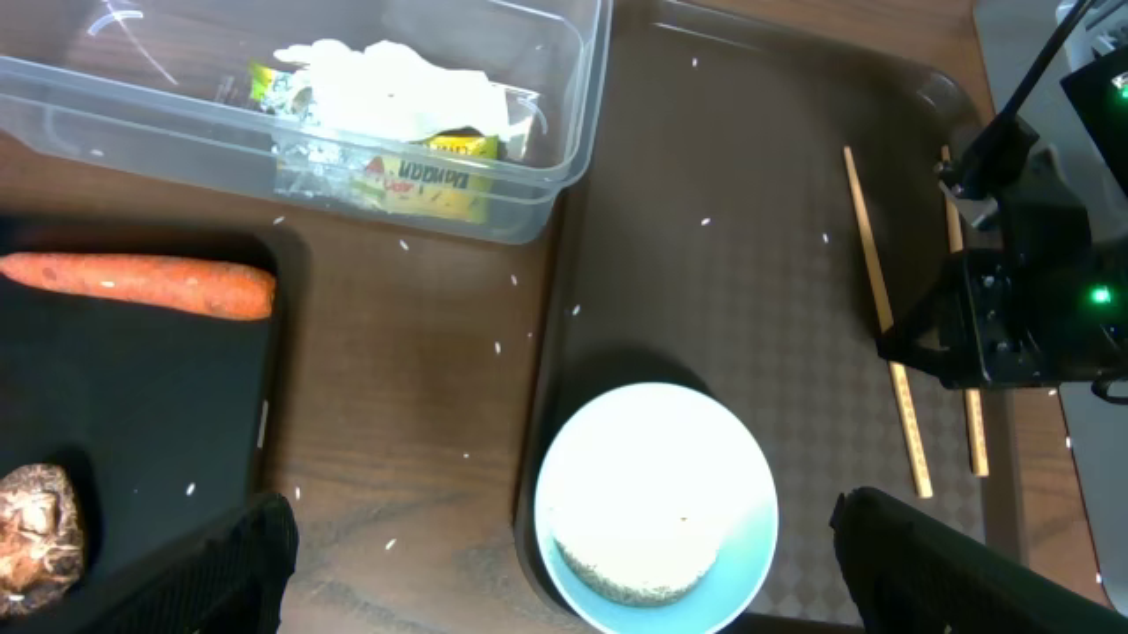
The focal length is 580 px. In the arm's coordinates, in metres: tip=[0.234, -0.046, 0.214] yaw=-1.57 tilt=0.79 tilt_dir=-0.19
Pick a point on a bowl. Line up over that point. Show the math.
Bowl: at (653, 448)
Spot straight below the gripper: (485, 506)
Error right in the image ≈ 0.086 m
Error up in the image ≈ 0.030 m
Image right, in the arm's axes = (cos(yaw), sin(yaw)) = (cos(-1.57), sin(-1.57)) = (0.001, -1.000)
Image up, in the arm's axes = (-sin(yaw), cos(yaw)) = (1.000, 0.001)
Move = error right × image right + error up × image up = 0.086 × (0.001, -1.000) + 0.030 × (1.000, 0.001) = (0.030, -0.086) m
New position = tip + move = (0.234, -0.046) + (0.030, -0.086) = (0.264, -0.132) m
Distance to move = √(0.030² + (-0.086)²) = 0.091 m
Lined up before moving (within 0.02 m)? 0.091 ≥ 0.02, so no
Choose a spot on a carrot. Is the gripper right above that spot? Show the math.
Carrot: at (217, 289)
Spot straight below the gripper: (485, 506)
Error right in the image ≈ -0.139 m
Error up in the image ≈ 0.101 m
Image right, in the arm's axes = (cos(yaw), sin(yaw)) = (cos(-1.57), sin(-1.57)) = (0.001, -1.000)
Image up, in the arm's axes = (-sin(yaw), cos(yaw)) = (1.000, 0.001)
Move = error right × image right + error up × image up = -0.139 × (0.001, -1.000) + 0.101 × (1.000, 0.001) = (0.101, 0.139) m
New position = tip + move = (0.234, -0.046) + (0.101, 0.139) = (0.335, 0.093) m
Distance to move = √(0.101² + 0.139²) = 0.172 m
Lined up (within 0.02 m)? 0.172 ≥ 0.02, so no
